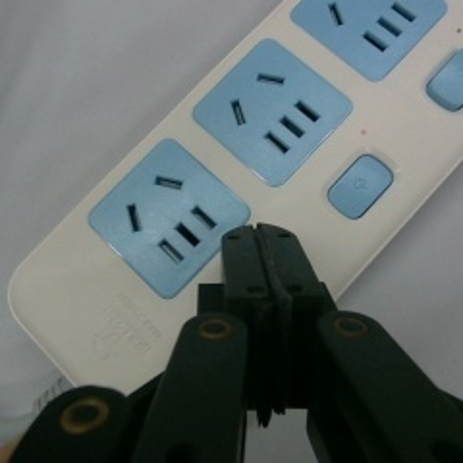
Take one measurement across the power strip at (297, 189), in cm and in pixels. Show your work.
Actual size ≈ 6.9 cm
Edge pixels: (195, 87), (369, 261)
Apparent size = √((369 − 195)² + (261 − 87)²) = 246 px
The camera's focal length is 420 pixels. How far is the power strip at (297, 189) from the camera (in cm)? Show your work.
Distance from the camera = focal length × actual size / apparent size = 420 × 6.9 / 246 = 11.8 cm
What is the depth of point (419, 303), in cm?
13.6
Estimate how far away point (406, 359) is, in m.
0.06
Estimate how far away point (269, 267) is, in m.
0.09
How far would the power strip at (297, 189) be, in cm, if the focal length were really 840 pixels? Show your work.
Distance from the camera = focal length × actual size / apparent size = 840 × 6.9 / 246 = 23.6 cm
